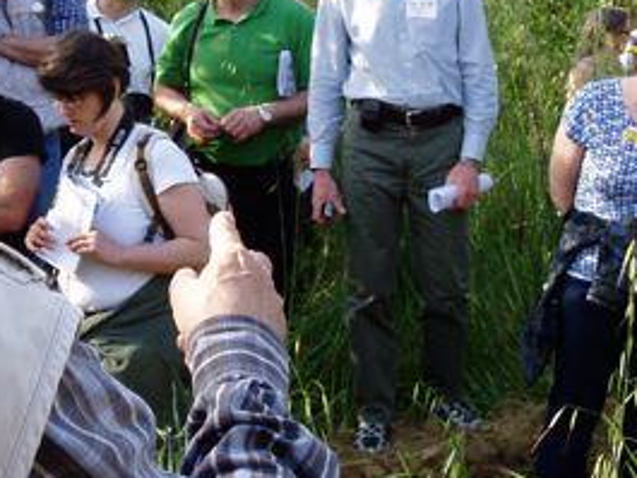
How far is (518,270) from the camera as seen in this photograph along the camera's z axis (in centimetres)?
693

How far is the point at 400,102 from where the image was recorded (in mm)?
6256

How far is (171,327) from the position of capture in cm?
496

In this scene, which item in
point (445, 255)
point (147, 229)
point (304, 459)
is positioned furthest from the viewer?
point (445, 255)

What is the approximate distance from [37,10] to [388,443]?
236cm

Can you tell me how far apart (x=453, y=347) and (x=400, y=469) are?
0.73m

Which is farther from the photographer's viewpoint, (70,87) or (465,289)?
(465,289)

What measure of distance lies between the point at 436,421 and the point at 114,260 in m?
1.90

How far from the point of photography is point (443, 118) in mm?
6278

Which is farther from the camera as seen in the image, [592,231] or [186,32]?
[186,32]

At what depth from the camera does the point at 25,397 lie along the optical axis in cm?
119

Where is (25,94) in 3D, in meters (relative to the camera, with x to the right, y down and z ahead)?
(-1.24, -0.61, 6.36)

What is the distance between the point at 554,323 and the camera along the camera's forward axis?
18.6ft

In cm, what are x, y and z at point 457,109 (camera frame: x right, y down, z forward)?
(57, -54, 631)

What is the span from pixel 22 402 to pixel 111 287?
3893 millimetres

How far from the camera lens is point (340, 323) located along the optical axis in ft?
22.1

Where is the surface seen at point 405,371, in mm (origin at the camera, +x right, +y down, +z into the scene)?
(383, 588, 6818)

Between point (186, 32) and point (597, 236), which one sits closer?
point (597, 236)

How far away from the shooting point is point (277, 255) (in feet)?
22.4

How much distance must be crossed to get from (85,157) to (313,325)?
1.82 m

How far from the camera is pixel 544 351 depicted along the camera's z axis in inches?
225

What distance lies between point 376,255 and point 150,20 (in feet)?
6.71

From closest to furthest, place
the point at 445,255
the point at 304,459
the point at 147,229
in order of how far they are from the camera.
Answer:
the point at 304,459 → the point at 147,229 → the point at 445,255
